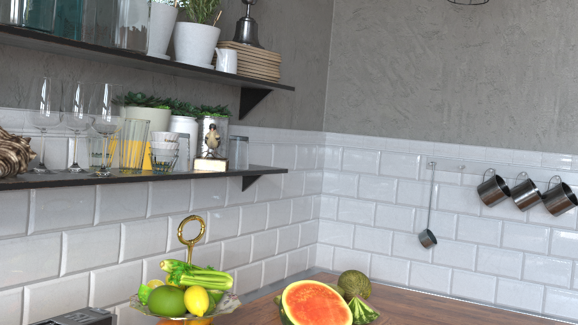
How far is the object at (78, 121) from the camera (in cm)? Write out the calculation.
Edges: (80, 81), (71, 172)
True size ≈ 22.0 cm
Size in pixels = sqrt((80 - 71)^2 + (172 - 81)^2) = 91 px
Focal length ≈ 570 px
Depth = focal length * true size / size in pixels = 570 * 22.0 / 91 = 137.8 cm
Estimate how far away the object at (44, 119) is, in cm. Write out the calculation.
Edges: (44, 77), (44, 173)
True size ≈ 22.0 cm
Size in pixels = 173 - 77 = 96 px
Depth = focal length * true size / size in pixels = 570 * 22.0 / 96 = 130.6 cm
